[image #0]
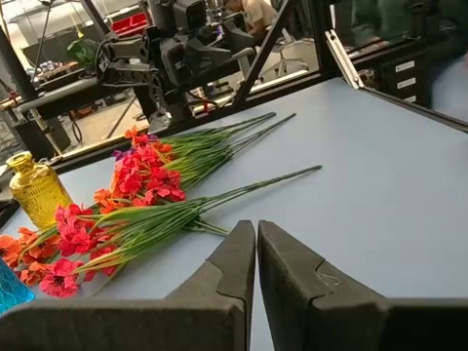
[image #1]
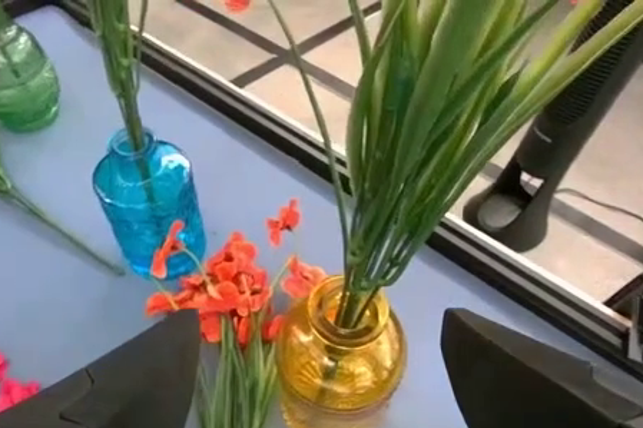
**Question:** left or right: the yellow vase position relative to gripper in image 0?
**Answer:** left

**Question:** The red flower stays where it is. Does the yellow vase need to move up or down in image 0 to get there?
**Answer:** down

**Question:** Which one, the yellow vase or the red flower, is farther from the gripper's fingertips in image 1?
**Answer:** the red flower

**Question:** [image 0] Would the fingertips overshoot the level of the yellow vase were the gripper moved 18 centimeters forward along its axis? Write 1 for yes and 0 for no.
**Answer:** 0

